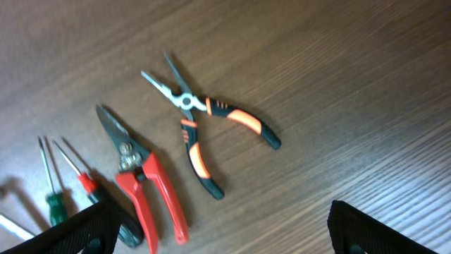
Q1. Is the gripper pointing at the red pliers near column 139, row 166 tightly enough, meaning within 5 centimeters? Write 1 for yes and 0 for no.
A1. 0

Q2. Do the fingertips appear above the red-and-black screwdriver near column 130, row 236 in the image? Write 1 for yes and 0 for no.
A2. 1.

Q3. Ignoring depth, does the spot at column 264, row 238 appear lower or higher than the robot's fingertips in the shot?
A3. The spot at column 264, row 238 is lower in the shot.

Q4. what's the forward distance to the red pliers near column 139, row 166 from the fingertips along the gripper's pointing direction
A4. Roughly 13.1 centimeters ahead of the tips.

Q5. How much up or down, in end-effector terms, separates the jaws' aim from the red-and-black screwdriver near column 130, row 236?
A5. 12.9 centimeters down.

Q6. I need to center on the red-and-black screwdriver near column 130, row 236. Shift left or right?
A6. I'd say left.

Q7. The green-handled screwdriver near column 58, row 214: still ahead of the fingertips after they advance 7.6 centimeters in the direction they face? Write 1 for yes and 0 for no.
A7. 1

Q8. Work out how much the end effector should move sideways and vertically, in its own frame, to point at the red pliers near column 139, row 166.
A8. Shift 9.0 centimeters left and 6.8 centimeters down.

